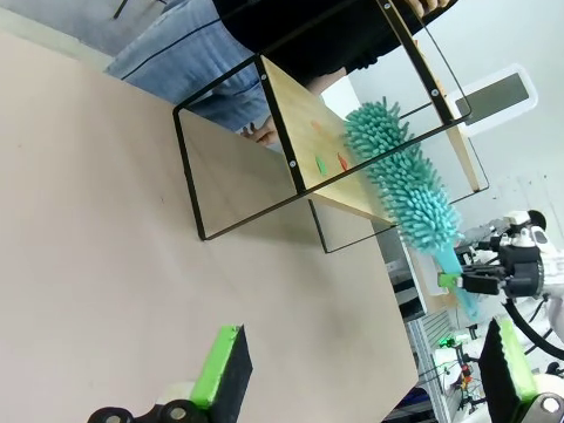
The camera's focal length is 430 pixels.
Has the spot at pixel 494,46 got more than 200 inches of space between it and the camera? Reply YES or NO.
NO
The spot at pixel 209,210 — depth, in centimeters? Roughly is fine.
60
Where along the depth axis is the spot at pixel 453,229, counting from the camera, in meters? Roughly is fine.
0.64
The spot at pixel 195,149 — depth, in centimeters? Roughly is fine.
63
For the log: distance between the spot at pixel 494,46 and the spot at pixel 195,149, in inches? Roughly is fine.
102
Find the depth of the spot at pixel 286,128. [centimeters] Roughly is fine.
51
